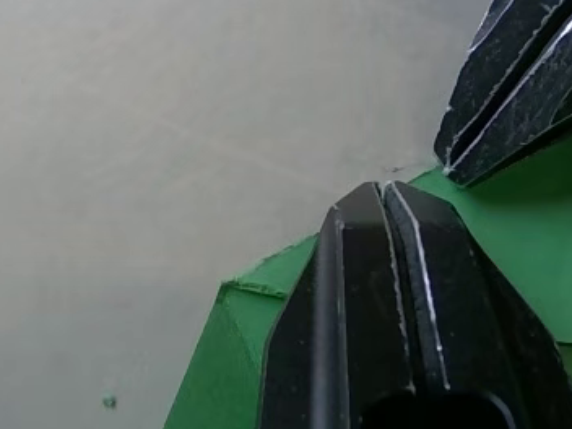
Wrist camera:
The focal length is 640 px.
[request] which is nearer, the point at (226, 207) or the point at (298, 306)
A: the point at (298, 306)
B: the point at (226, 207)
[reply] A
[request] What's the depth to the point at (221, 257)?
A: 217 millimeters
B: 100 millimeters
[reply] B
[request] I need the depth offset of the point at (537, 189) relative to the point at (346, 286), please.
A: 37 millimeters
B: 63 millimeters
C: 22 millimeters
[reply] A
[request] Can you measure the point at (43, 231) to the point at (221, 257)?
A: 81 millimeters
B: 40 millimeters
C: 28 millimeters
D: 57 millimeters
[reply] C
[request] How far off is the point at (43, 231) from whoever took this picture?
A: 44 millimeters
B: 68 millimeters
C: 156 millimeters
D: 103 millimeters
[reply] D
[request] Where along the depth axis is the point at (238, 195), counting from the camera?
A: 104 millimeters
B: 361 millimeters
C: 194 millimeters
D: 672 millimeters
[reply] A
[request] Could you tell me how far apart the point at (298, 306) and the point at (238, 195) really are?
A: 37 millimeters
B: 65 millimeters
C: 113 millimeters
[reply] A
